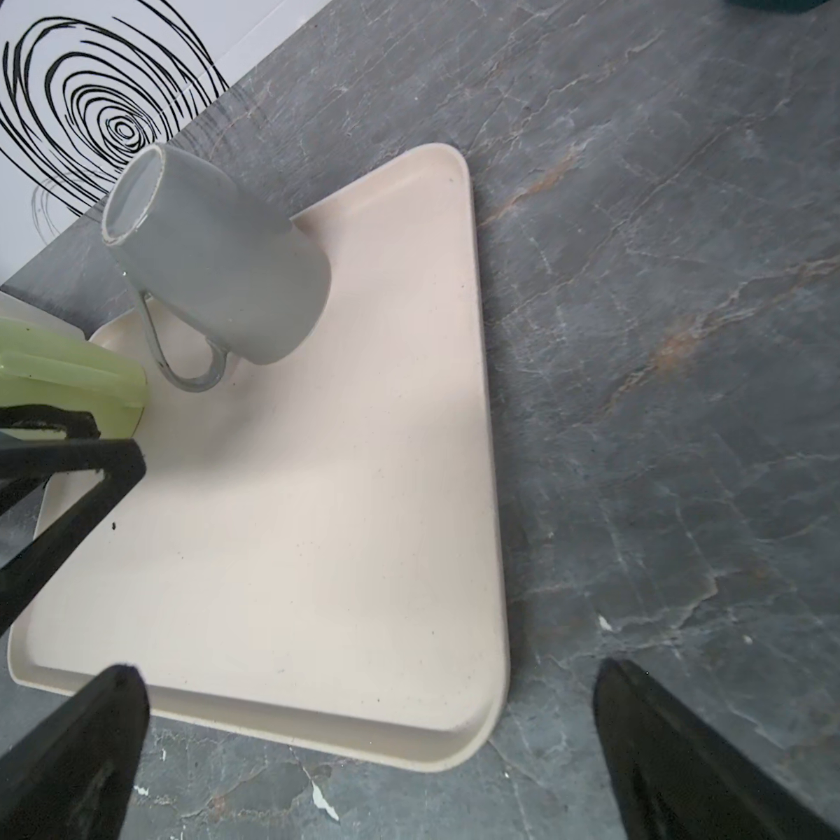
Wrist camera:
<question>If this photo were printed on thin paper and viewed from the back against a light, which side would the mug at pixel x=208, y=252 be on, right or left?</question>
<answer>right</answer>
<question>For the part of the beige tray at pixel x=292, y=582 to be deleted by the crop, which half of the frame should be trimmed off, left or right?</question>
<answer>left</answer>
